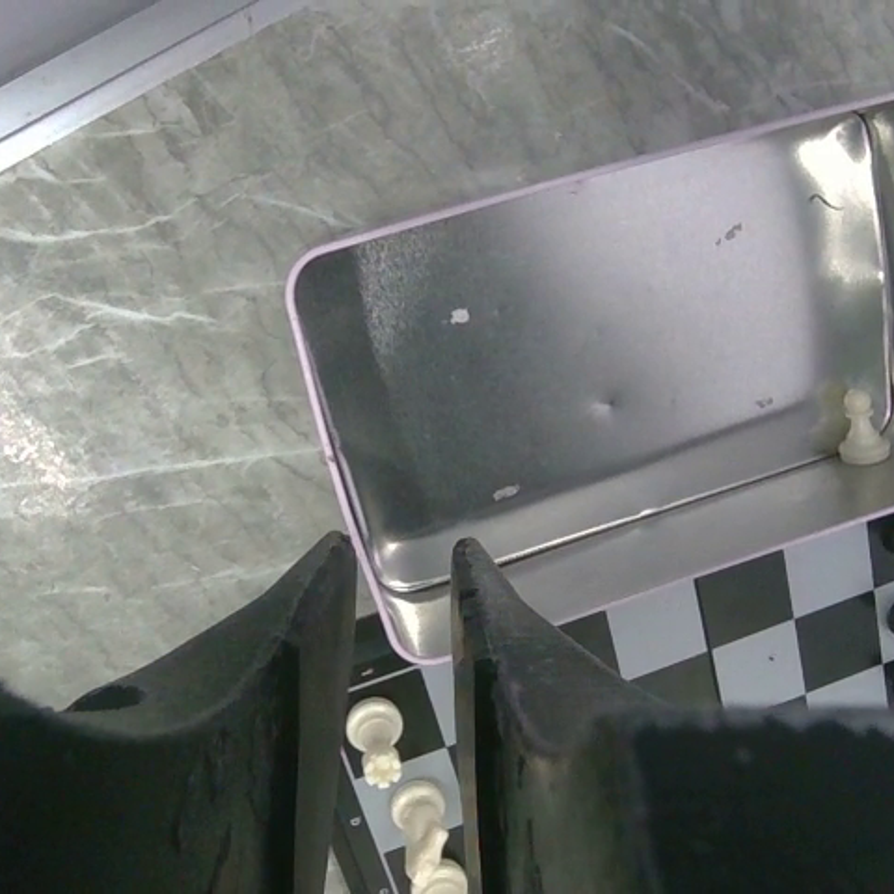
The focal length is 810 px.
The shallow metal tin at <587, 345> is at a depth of 25.5 cm.
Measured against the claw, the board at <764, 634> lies right.
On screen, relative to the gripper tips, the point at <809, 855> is lower.
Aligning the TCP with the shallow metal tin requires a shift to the right.
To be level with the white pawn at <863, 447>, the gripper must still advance 9.2 cm.
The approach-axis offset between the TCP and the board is 4.6 cm.
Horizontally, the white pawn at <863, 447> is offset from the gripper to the right.
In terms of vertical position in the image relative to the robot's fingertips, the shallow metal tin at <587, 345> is further up.
